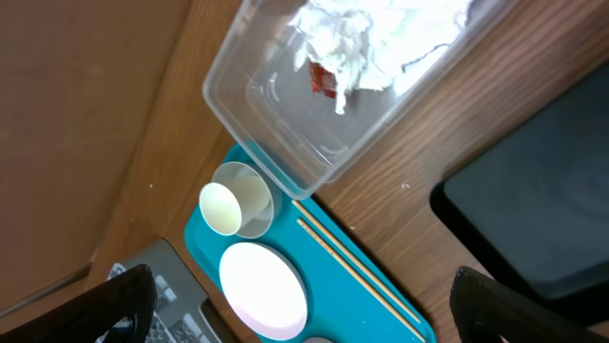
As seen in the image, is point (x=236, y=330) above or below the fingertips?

below

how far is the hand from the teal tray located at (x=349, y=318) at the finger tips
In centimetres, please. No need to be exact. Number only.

43

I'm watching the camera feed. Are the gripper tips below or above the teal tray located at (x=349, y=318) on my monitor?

above

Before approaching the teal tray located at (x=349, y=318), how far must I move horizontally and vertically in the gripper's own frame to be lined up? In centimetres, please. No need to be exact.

right by 7, then down by 33

